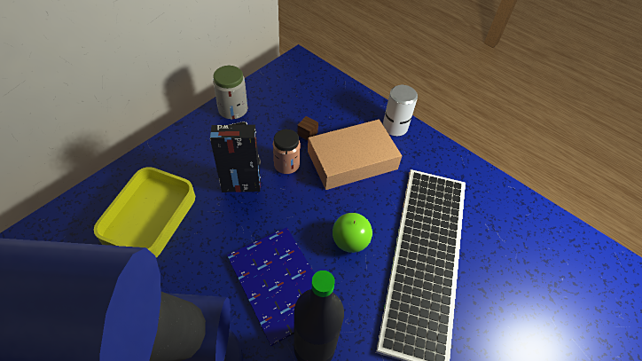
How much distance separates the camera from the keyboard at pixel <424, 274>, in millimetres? The camera is separated from the keyboard at pixel <424, 274> by 915 mm.
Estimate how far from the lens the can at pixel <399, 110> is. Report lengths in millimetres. The z-distance from the camera to the can at pixel <399, 110> is 1071 mm.
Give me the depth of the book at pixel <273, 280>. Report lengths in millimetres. The z-distance from the camera to the book at pixel <273, 280> is 893 mm.
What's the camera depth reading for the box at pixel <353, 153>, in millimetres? The z-distance from the camera to the box at pixel <353, 153> is 1039 mm.
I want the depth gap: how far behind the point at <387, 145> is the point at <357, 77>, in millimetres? Depth-wise, the point at <357, 77> exceeds the point at <387, 145> by 1110 mm.
